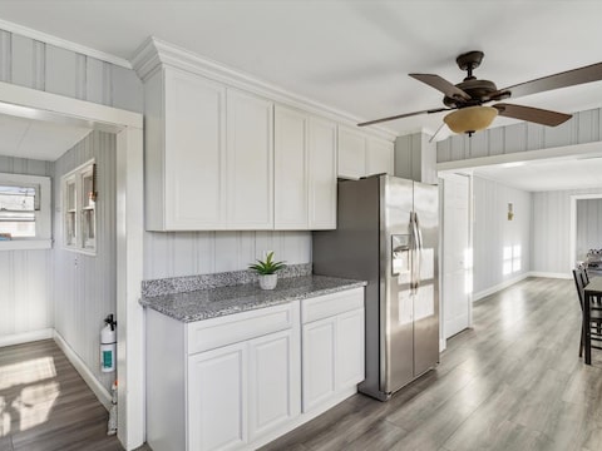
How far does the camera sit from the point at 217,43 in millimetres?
2126

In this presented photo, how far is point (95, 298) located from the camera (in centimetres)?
312

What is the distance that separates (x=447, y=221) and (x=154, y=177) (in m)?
3.63

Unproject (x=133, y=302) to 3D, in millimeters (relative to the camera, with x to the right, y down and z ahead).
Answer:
(-1075, 498, 2318)

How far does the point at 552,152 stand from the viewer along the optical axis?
10.4 ft

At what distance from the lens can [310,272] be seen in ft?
11.4

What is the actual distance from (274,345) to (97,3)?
2127 mm

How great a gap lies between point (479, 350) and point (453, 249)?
4.28ft

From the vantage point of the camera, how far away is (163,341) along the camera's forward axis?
215cm

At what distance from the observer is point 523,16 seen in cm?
177

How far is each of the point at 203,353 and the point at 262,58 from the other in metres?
1.87

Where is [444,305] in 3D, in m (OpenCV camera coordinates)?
(1.83, 1.01, 4.39)

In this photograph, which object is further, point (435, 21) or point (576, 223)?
point (576, 223)

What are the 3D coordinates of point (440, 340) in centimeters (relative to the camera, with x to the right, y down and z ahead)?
(165, 135, 406)

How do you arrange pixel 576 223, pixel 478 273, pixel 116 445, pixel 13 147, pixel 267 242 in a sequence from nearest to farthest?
pixel 116 445, pixel 267 242, pixel 13 147, pixel 478 273, pixel 576 223

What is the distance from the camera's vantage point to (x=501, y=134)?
11.5 ft

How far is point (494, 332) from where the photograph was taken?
4.62 meters

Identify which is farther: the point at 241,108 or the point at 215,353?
the point at 241,108

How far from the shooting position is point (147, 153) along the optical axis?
236 centimetres

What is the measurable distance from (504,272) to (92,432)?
26.7 ft

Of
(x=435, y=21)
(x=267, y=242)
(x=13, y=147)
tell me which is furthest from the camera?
(x=13, y=147)

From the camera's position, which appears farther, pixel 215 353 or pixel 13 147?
pixel 13 147

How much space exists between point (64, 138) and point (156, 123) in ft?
6.86
